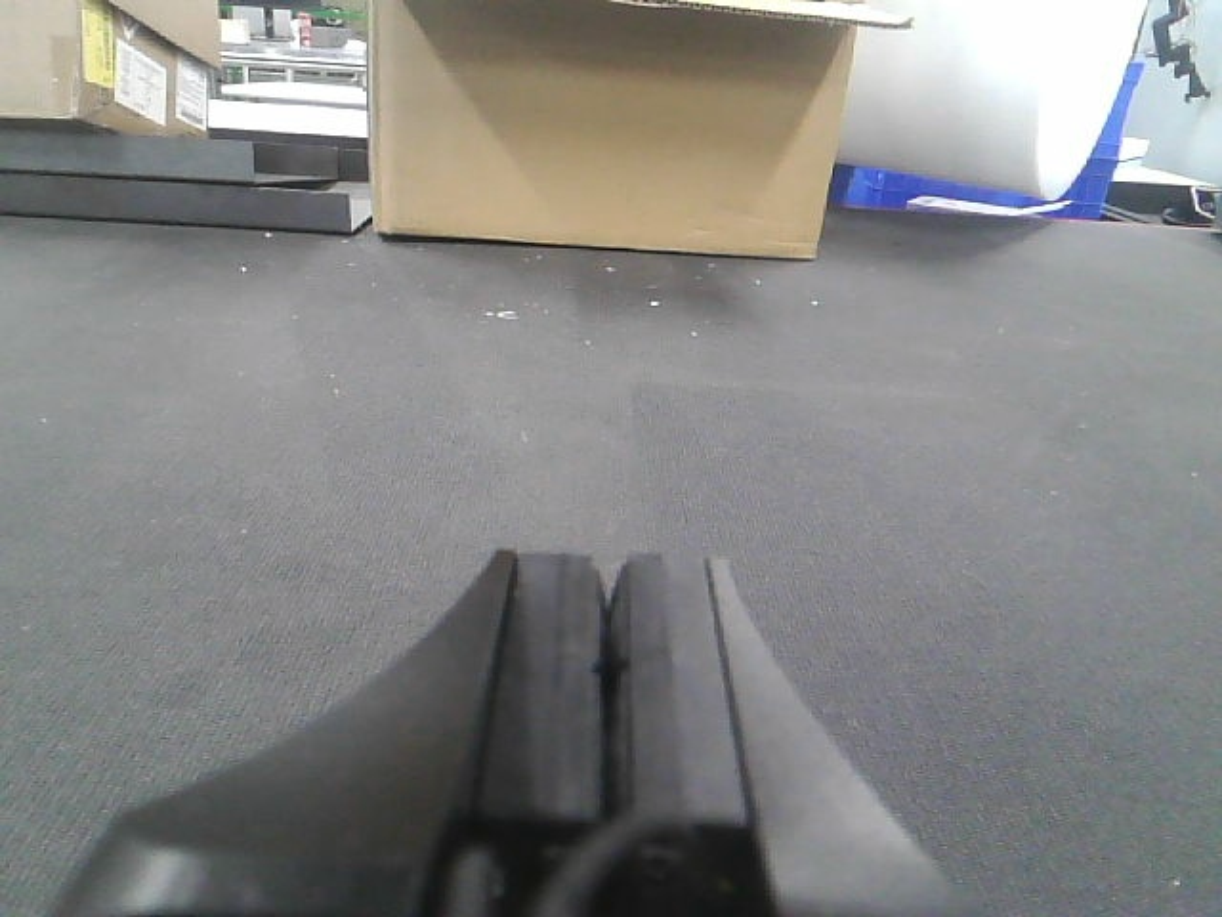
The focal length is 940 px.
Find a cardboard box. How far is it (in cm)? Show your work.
Position in the image: (566, 123)
Edges: (372, 118), (838, 129)
Span in the image = √((838 − 372)² + (129 − 118)²) = 466 px
Actual span ≈ 44.7 cm
Distance = focal length × actual span / span in the image = 940 × 44.7 / 466 = 90.2 cm
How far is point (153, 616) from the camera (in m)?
0.343
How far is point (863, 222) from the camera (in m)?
1.198
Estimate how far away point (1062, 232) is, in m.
1.207
